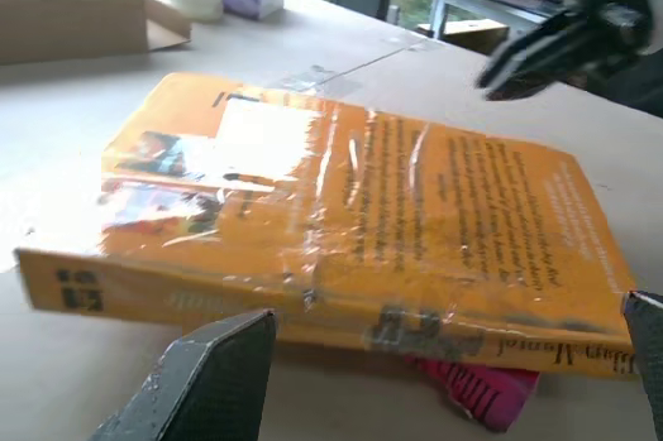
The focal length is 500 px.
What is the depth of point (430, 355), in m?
0.173
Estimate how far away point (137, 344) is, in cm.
16.9
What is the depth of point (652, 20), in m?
0.257
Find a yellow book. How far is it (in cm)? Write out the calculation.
Location: (392, 233)
Edge pixels: (101, 189), (622, 257)
Apparent size = √((622 − 101)² + (257 − 189)²) = 525 px
Actual size ≈ 20.8 cm
Distance from the camera = focal length × actual size / apparent size = 500 × 20.8 / 525 = 19.8 cm
